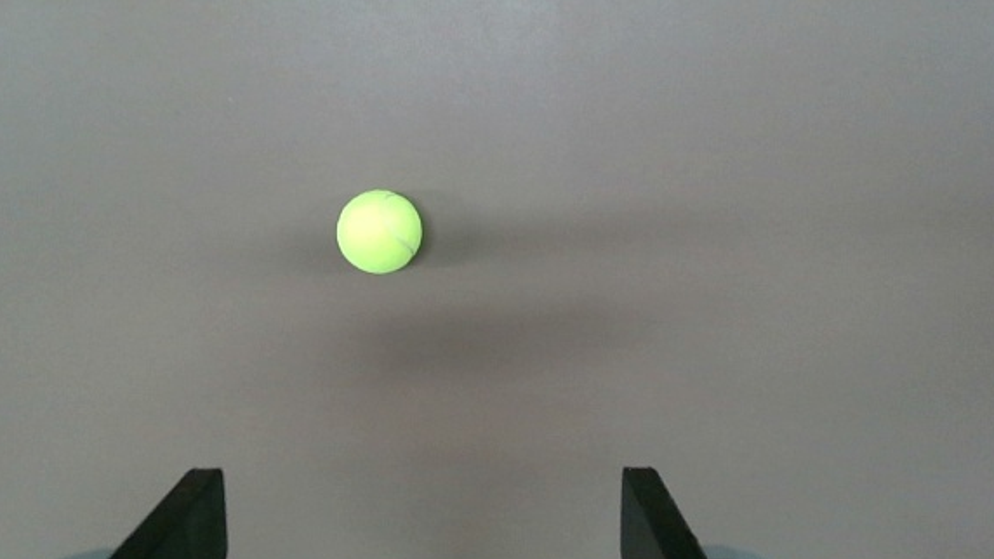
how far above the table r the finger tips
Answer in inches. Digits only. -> 15.3
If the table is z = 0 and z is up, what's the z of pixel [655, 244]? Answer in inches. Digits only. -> 0.0
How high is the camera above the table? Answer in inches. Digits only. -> 21.1
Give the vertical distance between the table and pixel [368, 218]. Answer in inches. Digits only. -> 1.7
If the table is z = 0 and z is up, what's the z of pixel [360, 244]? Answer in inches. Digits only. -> 1.8
